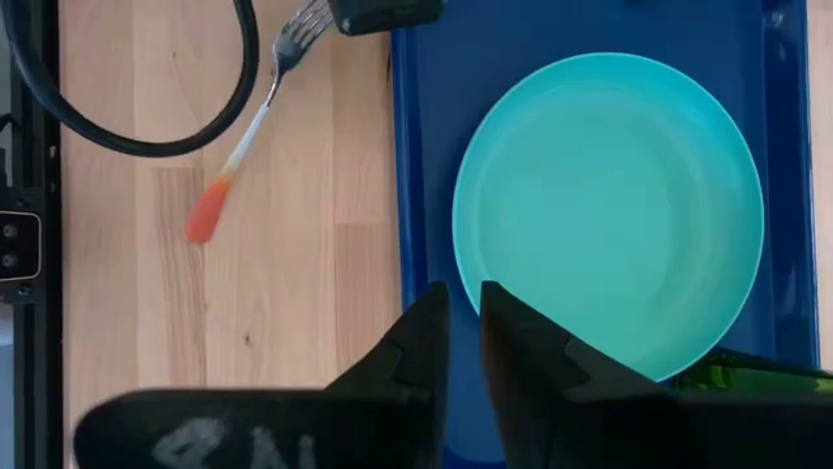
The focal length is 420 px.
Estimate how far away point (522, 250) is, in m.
0.336
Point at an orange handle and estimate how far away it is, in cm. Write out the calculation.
Pixel: (203, 219)
Edges: (194, 242), (220, 178)
Apparent size = sqrt((220 - 194)^2 + (242 - 178)^2) = 69 px
Real size ≈ 5.0 cm
Distance from the camera = focal length * real size / apparent size = 420 * 5.0 / 69 = 30.4 cm
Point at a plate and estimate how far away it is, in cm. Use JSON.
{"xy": [608, 220], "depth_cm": 34.9}
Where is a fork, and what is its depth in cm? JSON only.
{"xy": [288, 43], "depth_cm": 31.2}
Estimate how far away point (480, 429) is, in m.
0.335
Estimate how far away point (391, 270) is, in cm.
32.6
